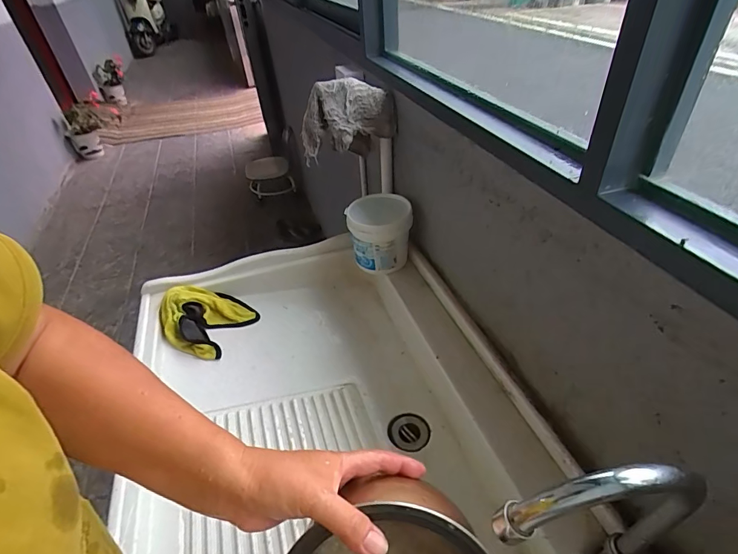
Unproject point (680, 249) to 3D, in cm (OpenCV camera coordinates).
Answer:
(23.7, -2.1, 31.1)

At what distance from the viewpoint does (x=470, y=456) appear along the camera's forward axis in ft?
2.004

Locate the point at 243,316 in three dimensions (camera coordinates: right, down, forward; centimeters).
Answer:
(-25.3, 7.9, 82.5)

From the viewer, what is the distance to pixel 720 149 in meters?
0.642

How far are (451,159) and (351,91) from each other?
24.9cm

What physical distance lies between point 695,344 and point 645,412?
0.105 metres

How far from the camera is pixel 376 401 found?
71.1 centimetres

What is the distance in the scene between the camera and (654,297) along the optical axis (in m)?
0.340

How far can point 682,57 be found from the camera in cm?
31.2

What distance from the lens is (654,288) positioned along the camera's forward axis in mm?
337

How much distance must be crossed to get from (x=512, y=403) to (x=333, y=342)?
14.34 inches

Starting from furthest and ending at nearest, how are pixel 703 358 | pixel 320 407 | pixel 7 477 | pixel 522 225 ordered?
pixel 320 407 > pixel 522 225 > pixel 703 358 > pixel 7 477

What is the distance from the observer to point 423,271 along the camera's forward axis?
79.9 centimetres

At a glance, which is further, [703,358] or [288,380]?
[288,380]

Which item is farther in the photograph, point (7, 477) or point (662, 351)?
point (662, 351)

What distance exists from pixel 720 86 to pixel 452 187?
0.377 metres

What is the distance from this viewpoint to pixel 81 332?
0.324 meters

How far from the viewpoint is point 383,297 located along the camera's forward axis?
84.1cm

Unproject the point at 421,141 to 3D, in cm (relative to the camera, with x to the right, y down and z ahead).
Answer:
(9.3, -24.0, 72.6)

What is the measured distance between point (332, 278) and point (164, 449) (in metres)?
0.637

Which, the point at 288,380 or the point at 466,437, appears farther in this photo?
the point at 288,380

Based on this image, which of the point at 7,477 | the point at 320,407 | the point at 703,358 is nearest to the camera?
the point at 7,477

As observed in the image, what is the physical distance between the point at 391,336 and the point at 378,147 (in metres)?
0.386
